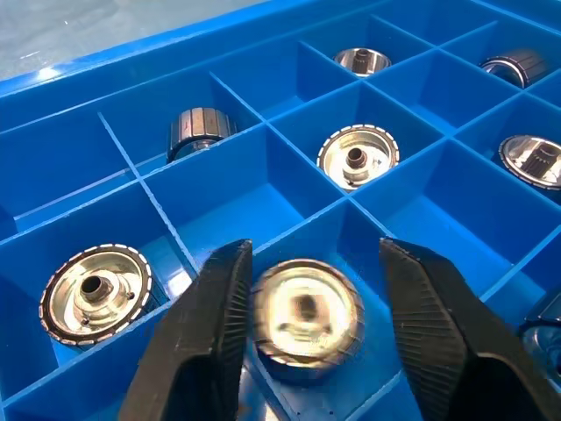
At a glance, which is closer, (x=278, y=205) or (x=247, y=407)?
(x=247, y=407)

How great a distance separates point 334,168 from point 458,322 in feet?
0.33

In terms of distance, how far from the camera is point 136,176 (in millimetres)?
130

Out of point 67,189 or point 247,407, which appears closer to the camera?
point 247,407

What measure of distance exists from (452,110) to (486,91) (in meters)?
0.02

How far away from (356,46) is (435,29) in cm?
5.8

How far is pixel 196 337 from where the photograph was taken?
65mm

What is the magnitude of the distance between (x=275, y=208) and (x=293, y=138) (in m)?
0.03

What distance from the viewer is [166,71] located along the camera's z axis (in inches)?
6.17

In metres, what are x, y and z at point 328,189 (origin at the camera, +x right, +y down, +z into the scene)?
(0.020, -0.008, 0.135)

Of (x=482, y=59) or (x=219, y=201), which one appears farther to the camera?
(x=482, y=59)

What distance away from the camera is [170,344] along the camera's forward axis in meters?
0.06

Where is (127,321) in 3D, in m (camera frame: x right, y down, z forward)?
(-0.047, 0.036, 0.110)

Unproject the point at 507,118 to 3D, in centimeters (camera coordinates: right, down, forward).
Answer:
(11.7, -4.6, 17.2)

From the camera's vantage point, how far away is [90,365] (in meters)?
0.09

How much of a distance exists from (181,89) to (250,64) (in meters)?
0.04

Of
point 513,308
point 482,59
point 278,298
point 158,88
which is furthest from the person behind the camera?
point 482,59

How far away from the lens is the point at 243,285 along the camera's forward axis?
0.297 ft

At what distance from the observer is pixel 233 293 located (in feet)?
0.25

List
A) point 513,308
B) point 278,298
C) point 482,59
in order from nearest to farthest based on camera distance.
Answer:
point 278,298 → point 513,308 → point 482,59

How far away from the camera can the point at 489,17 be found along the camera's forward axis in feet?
0.66

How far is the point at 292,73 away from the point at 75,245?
0.475ft

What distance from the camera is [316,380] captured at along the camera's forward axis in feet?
0.37
